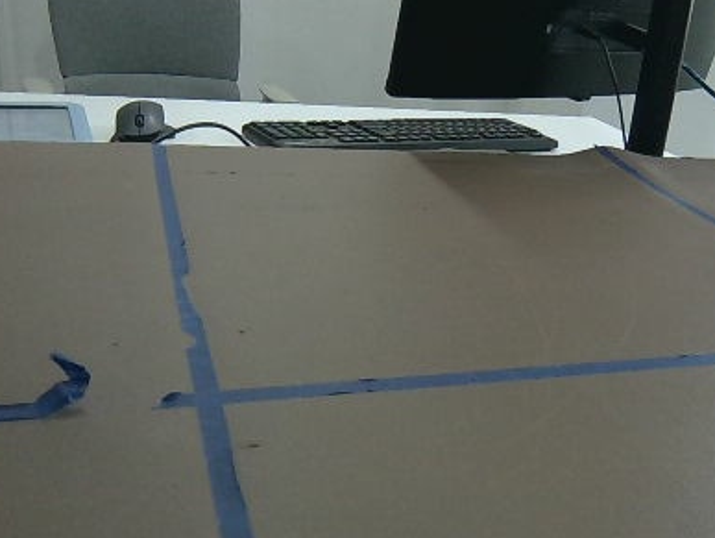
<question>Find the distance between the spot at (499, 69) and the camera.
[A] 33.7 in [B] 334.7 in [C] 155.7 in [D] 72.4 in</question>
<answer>[A] 33.7 in</answer>
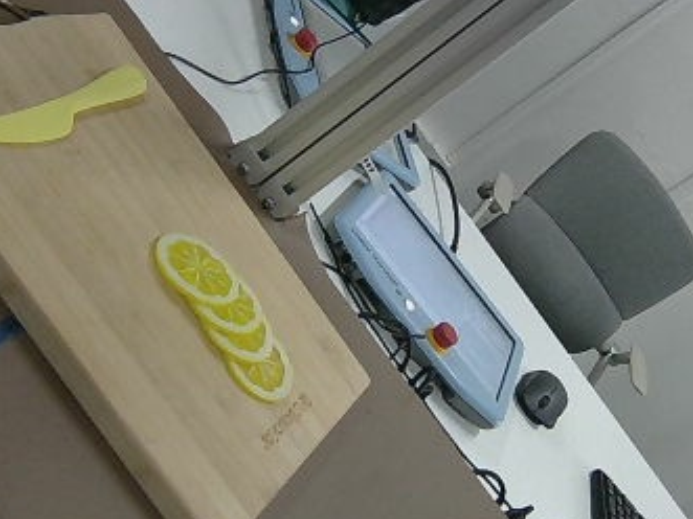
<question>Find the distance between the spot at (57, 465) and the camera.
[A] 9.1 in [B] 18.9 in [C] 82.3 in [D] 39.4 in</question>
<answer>[B] 18.9 in</answer>
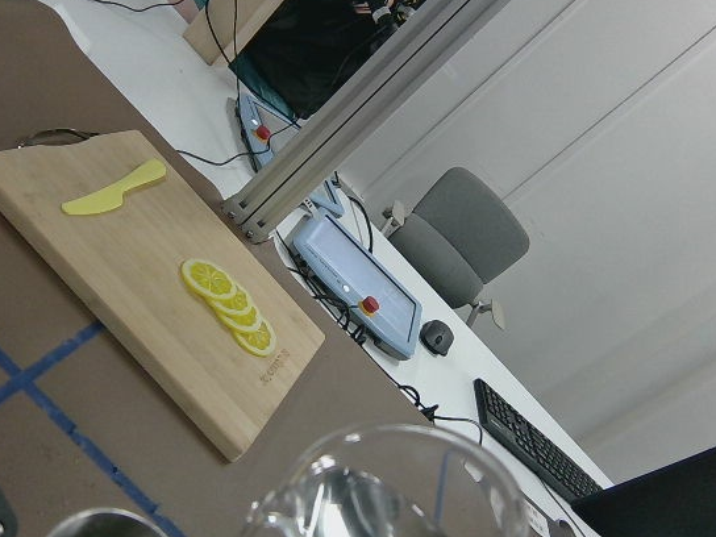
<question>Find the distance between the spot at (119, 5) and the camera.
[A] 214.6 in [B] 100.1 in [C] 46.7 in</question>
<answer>[C] 46.7 in</answer>
